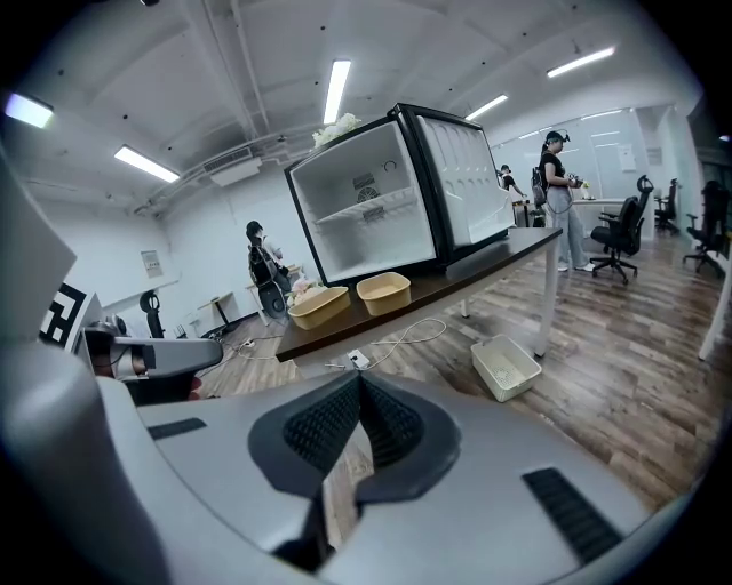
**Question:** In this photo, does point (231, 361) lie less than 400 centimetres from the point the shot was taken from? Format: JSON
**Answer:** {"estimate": true}

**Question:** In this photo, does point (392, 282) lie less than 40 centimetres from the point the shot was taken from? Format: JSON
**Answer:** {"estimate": false}

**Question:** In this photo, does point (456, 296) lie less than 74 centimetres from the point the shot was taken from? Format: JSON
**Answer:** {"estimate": true}

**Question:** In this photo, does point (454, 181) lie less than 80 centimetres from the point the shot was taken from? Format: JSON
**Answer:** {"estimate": true}

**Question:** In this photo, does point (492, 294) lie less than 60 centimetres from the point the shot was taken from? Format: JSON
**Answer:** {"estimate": false}

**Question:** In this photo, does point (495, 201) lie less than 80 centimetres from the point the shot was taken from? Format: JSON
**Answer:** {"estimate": true}

